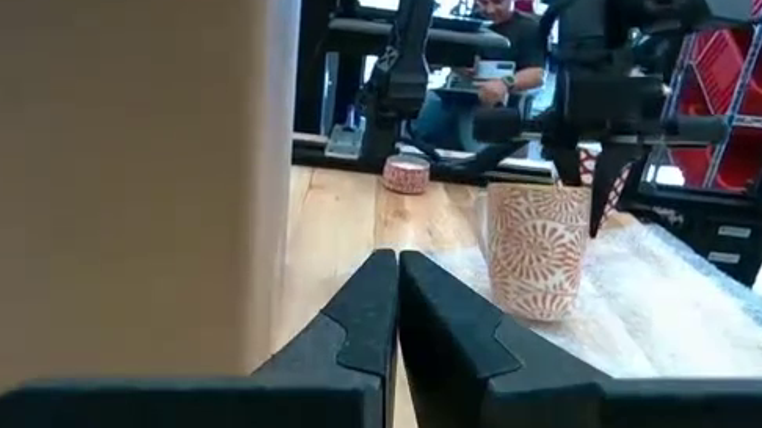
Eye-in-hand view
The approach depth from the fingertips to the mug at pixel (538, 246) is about 264mm.
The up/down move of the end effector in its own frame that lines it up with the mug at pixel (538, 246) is 123mm down.
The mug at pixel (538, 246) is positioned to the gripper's right.
